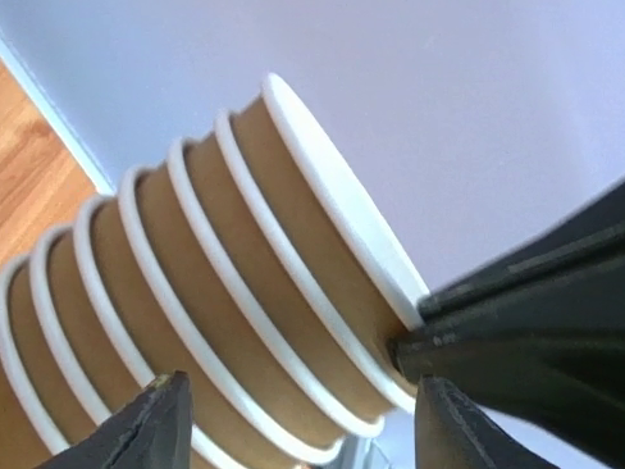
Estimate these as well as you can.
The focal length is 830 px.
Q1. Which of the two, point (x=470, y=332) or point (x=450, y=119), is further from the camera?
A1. point (x=450, y=119)

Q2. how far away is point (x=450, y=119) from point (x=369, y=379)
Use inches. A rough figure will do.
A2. roughly 10 inches

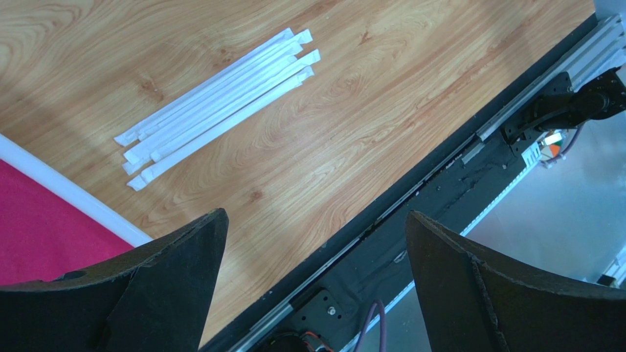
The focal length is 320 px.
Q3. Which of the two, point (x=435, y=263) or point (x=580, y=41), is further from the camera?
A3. point (x=580, y=41)

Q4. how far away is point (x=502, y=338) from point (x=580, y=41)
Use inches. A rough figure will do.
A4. roughly 32 inches

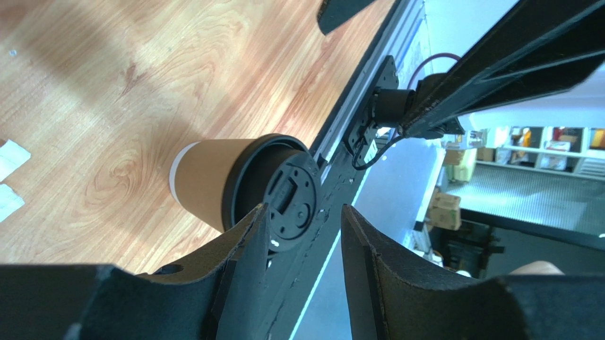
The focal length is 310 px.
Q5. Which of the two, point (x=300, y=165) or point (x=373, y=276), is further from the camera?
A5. point (x=300, y=165)

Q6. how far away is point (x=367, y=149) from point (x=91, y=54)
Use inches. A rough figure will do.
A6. roughly 16 inches

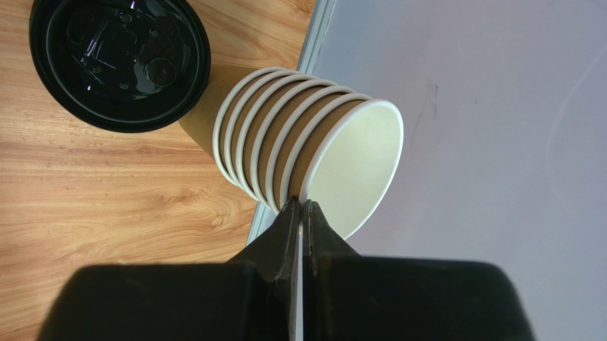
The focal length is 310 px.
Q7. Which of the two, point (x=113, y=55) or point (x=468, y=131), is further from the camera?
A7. point (x=468, y=131)

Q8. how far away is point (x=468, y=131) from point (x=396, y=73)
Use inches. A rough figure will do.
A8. roughly 4 inches

